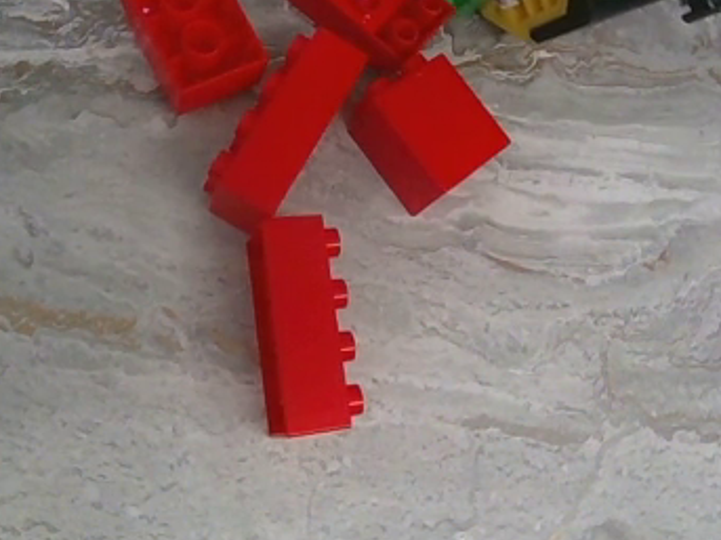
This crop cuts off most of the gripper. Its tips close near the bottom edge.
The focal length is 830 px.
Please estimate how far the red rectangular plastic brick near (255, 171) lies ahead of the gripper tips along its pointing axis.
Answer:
Around 16.0 cm
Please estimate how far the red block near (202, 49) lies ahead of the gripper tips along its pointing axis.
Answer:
Around 19.3 cm
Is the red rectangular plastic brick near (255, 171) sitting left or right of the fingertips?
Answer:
Left
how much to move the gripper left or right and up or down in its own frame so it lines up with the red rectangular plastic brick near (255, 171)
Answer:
Left by 3.6 cm / down by 2.5 cm
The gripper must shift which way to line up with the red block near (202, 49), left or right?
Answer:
Left
